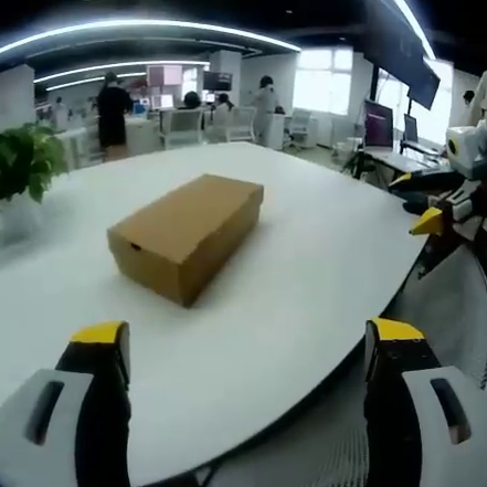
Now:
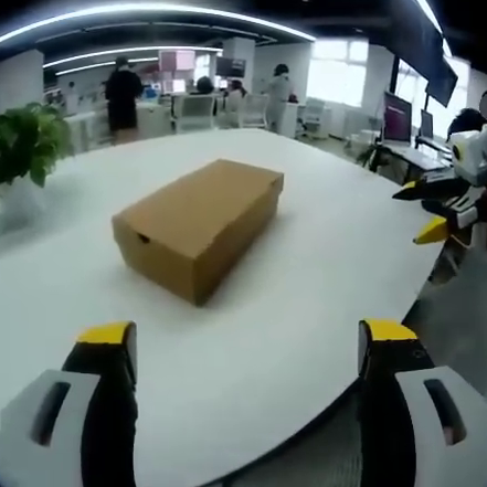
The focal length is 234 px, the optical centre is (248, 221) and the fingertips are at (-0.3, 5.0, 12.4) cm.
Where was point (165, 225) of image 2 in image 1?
[155, 235]
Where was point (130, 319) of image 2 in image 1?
[123, 319]
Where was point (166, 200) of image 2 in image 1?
[155, 213]
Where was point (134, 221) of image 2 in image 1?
[127, 232]
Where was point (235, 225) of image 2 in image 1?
[218, 233]
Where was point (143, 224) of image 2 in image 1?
[135, 235]
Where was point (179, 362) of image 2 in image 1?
[169, 358]
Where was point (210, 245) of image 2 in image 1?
[194, 251]
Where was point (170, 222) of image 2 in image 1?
[159, 232]
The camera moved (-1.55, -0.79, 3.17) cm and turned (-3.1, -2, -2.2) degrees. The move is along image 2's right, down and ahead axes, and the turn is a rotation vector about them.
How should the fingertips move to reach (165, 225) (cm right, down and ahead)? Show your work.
Same point in image 1: (155, 235)
Lens distortion: small
Without the rotation = (155, 235) rotated by (3.1, 2, 2.2) degrees = (164, 219)
Disparity in y = 219 - 225 = -6 px, too small to triangulate
Depth: about 28.7 cm
Right of the camera: about -10.6 cm
Down from the camera: about 0.6 cm
Offset = (right, down, depth) - fingertips = (-10.6, 0.6, 28.7) - (-0.3, 5.0, 12.4) = (-10.3, -4.4, 16.3) cm
Would closing now pinch that exact spot? no
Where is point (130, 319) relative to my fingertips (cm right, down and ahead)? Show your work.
Same point in image 1: (123, 319)
Lens distortion: too large to triangulate
Depth: about 25.8 cm
Right of the camera: about -15.3 cm
Down from the camera: about 12.9 cm
Offset = (right, down, depth) - fingertips = (-15.3, 12.9, 25.8) - (-0.3, 5.0, 12.4) = (-15.0, 7.9, 13.4) cm
Would closing now pinch that exact spot? no
